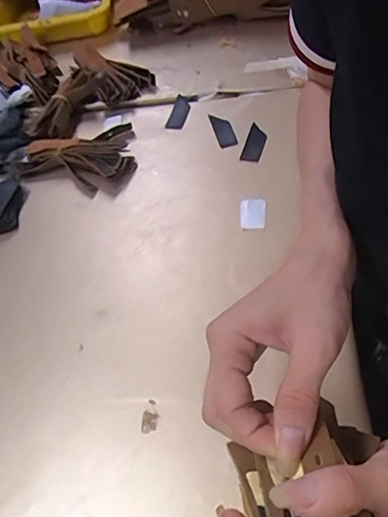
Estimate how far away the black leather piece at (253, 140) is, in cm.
59.6
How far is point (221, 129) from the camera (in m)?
0.617
